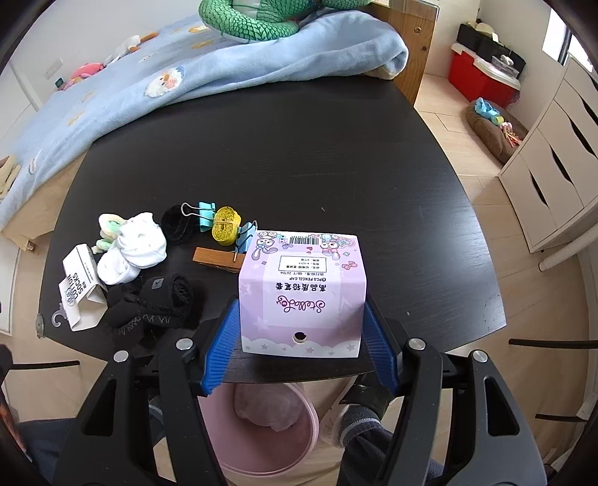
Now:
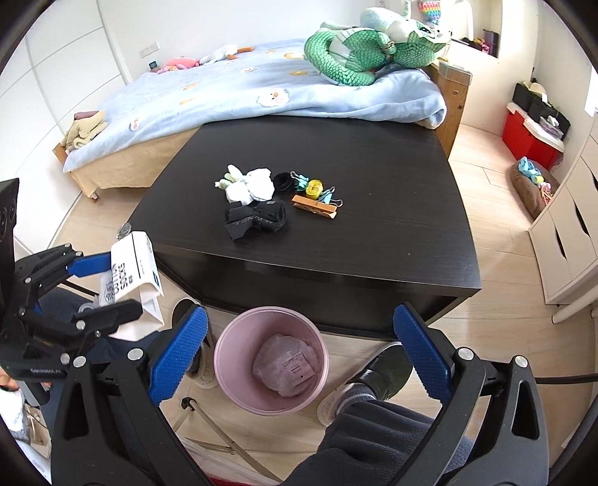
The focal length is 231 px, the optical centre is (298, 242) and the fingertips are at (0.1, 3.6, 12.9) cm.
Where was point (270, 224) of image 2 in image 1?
[167, 323]
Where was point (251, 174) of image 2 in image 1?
[128, 226]
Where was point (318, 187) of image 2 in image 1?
[231, 221]
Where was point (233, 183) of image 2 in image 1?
[110, 246]
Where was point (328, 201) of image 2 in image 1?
[252, 247]
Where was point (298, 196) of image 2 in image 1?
[202, 250]
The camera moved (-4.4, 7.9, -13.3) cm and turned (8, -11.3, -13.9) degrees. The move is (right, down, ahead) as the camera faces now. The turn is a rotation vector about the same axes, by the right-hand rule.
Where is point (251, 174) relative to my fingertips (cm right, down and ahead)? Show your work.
Match in image 1: (128, 226)
Lens distortion: too large to triangulate
Depth ≈ 31.1 cm
Right of the camera ≈ -6.7 cm
Down from the camera ≈ -9.6 cm
From the fingertips = (right, down, depth) - fingertips = (-6.7, -9.6, 31.1) - (0.1, 3.6, 12.9) = (-6.8, -13.2, 18.2) cm
Would closing now pinch that exact spot? no
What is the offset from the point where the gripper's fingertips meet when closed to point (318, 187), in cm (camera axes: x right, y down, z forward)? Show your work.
Match in image 1: (231, 221)
Lens distortion: small
Without the rotation = (231, 221) rotated by (-8, 11.3, 13.9) degrees = (281, 244)
Disparity in y = 244 - 187 = 57 px
Pixels from centre = 244 - 242 = 2 px
Depth = (focal length × move down - pixels from centre × move ahead) / disparity = (231 × 7.9 - 2 × (-13.3)) / 57 = (1824.9 - (-26.6)) / 57 = 1851.5 / 57 = 32.5 cm
Right of the camera ≈ 2.9 cm
Down from the camera ≈ -8.0 cm
From the fingertips = (right, down, depth) - fingertips = (2.9, -8.0, 32.5) - (0.1, 3.6, 12.9) = (2.8, -11.6, 19.6) cm
Would closing now pinch that exact spot? no
